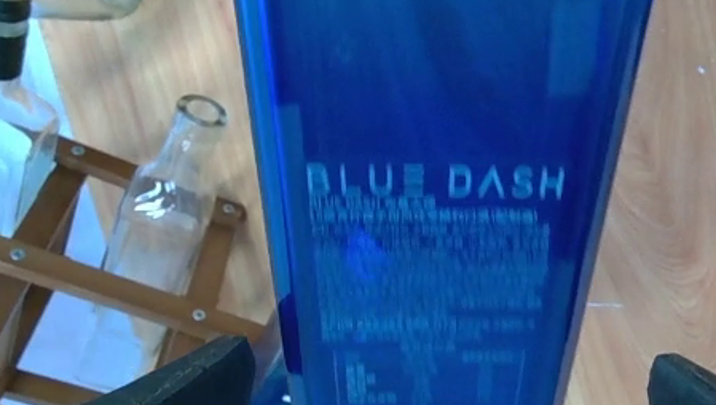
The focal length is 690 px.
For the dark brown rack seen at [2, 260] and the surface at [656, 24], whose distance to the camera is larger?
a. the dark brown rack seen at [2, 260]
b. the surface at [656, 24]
a
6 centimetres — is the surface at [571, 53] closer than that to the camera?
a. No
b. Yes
a
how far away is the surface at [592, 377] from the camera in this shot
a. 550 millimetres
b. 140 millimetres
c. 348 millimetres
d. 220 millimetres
c
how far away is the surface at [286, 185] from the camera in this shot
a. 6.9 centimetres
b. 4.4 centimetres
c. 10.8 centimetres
c
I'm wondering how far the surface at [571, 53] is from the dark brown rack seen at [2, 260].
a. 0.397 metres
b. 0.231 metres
a
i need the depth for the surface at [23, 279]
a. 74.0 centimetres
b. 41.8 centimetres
b
